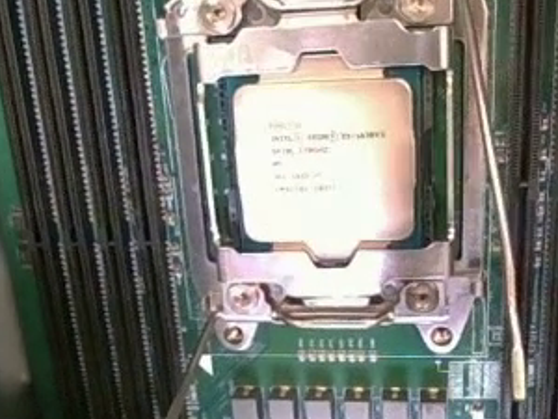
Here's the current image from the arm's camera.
How far apart, point to point, are point x=265, y=278 and point x=519, y=84 in centimetres?
=> About 7.6cm.
How far into the scene is point x=265, y=278, counting from the camera in centimetres?
=> Its depth is about 18.5cm.
Does point x=475, y=274 lie beyond 40cm of the camera? Yes or no?
=> no
